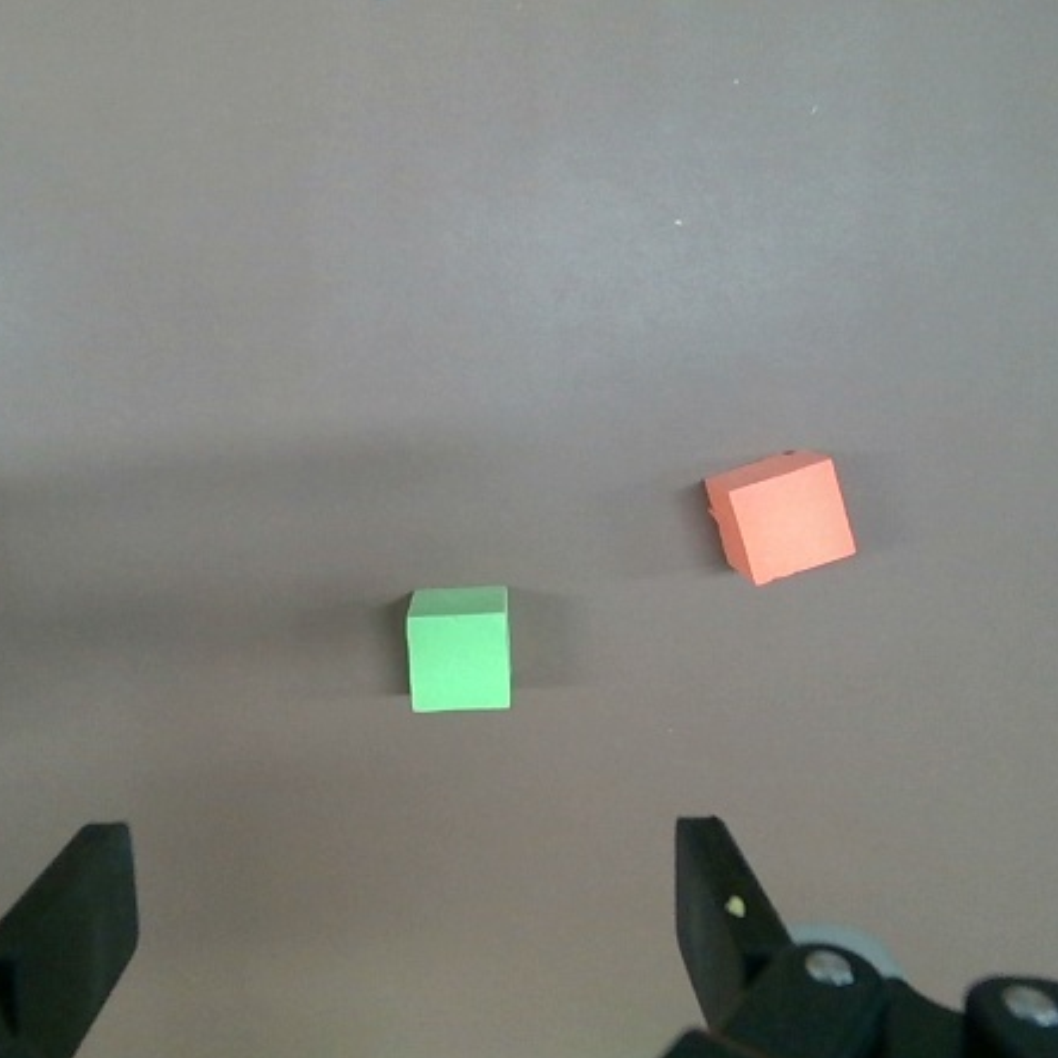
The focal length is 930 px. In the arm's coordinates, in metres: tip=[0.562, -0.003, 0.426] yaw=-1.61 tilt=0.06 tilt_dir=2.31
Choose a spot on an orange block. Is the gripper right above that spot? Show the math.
Orange block: pixel (778, 506)
Spot straight below the gripper: (472, 484)
Error right in the image ≈ 0.176 m
Error up in the image ≈ -0.005 m
Image right, in the arm's axes = (cos(yaw), sin(yaw)) = (cos(-1.61), sin(-1.61)) = (-0.039, -0.999)
Image up, in the arm's axes = (-sin(yaw), cos(yaw)) = (0.999, -0.039)
Move = error right × image right + error up × image up = 0.176 × (-0.039, -0.999) + (-0.005) × (0.999, -0.039) = (-0.012, -0.176) m
Goal = tip + move = (0.562, -0.003) + (-0.012, -0.176) = (0.550, -0.179) m
Length of the move = √((-0.012)² + (-0.176)²) = 0.176 m
Lined up (within 0.02 m)? 0.176 ≥ 0.02, so no
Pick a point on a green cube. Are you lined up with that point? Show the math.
Green cube: pixel (458, 625)
Spot straight below the gripper: (472, 484)
Error right in the image ≈ -0.007 m
Error up in the image ≈ -0.075 m
Image right, in the arm's axes = (cos(yaw), sin(yaw)) = (cos(-1.61), sin(-1.61)) = (-0.039, -0.999)
Image up, in the arm's axes = (-sin(yaw), cos(yaw)) = (0.999, -0.039)
Move = error right × image right + error up × image up = -0.007 × (-0.039, -0.999) + (-0.075) × (0.999, -0.039) = (-0.075, 0.010) m
Goal = tip + move = (0.562, -0.003) + (-0.075, 0.010) = (0.487, 0.007) m
Length of the move = √((-0.075)² + 0.010²) = 0.076 m
Lined up (within 0.02 m)? 0.076 ≥ 0.02, so no
